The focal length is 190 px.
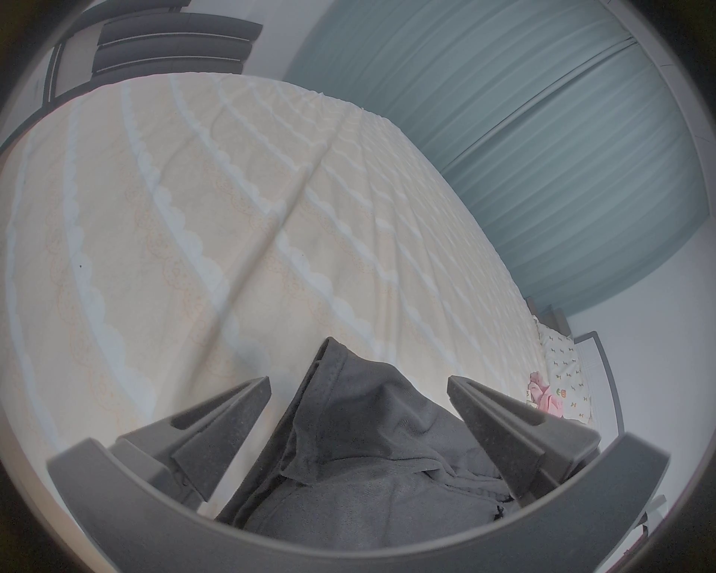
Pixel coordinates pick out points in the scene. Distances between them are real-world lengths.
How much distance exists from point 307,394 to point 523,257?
1765 mm

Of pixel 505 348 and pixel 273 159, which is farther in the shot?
pixel 505 348

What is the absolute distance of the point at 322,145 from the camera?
279 mm

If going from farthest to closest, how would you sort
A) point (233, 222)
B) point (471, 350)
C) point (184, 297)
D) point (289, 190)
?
1. point (471, 350)
2. point (289, 190)
3. point (233, 222)
4. point (184, 297)

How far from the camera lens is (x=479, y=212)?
4.068 ft

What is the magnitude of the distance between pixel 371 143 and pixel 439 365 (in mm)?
547

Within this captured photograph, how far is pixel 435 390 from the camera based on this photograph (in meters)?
0.195

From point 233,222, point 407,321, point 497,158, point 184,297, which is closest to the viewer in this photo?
point 184,297

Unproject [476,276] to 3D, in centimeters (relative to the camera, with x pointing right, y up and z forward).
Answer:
(31.8, 2.5, 46.4)

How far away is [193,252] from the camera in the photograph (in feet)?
0.355

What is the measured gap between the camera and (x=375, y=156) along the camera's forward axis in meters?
0.414

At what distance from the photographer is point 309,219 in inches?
7.39

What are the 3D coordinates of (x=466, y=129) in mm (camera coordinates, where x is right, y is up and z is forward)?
(759, 1084, 992)

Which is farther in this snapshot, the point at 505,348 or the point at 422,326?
the point at 505,348

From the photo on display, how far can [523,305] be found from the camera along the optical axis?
3.005ft

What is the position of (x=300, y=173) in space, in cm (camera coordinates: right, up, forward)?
(-6.8, 13.7, 21.1)

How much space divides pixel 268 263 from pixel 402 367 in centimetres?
15.5

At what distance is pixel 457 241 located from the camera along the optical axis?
0.480 m

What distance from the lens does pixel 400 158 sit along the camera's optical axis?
55.2cm

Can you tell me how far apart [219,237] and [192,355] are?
0.085m

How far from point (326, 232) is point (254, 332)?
12.1 centimetres

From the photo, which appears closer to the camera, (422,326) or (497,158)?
(422,326)

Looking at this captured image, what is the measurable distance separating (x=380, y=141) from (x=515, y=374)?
0.794 metres
